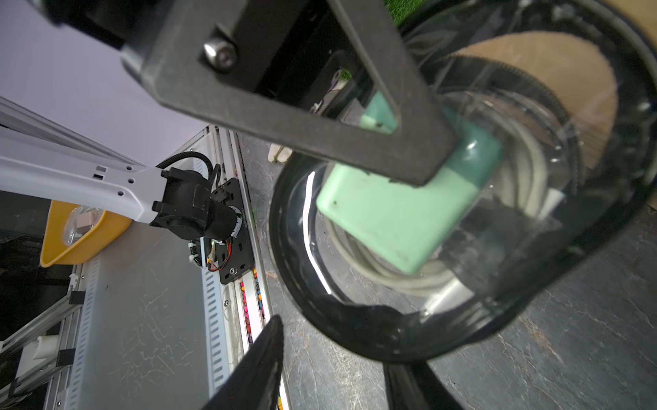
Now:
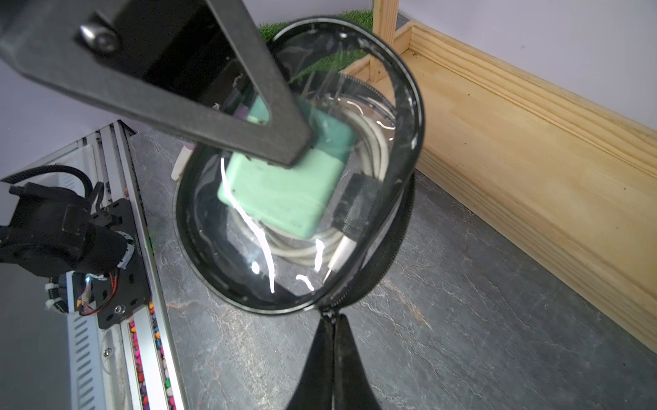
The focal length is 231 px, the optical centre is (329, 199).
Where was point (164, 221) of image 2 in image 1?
[263, 198]
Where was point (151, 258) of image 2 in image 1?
[254, 230]
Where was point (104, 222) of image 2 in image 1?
[221, 197]
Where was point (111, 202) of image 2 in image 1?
[225, 180]
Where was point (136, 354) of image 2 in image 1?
[245, 309]
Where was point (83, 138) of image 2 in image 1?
[207, 127]
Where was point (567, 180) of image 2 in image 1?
out of view
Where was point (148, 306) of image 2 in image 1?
[252, 272]
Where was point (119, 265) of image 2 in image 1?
[232, 235]
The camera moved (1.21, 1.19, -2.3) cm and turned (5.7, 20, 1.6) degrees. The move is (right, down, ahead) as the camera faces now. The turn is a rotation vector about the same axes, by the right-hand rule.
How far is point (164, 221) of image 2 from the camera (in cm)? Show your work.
Match in image 1: (263, 198)
Lens distortion: small
Without the rotation = (263, 198) rotated by (-5.7, -20, -1.6) degrees = (161, 227)
Disparity in y = 227 − 221 = 6 px, too small to triangulate
Estimated depth ≈ 40.1 cm
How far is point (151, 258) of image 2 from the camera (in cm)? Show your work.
Match in image 1: (254, 230)
Lens distortion: small
Without the rotation = (254, 230) rotated by (-5.7, -20, -1.6) degrees = (147, 267)
Disparity in y = 267 − 258 = 9 px, too small to triangulate
Estimated depth ≈ 37.5 cm
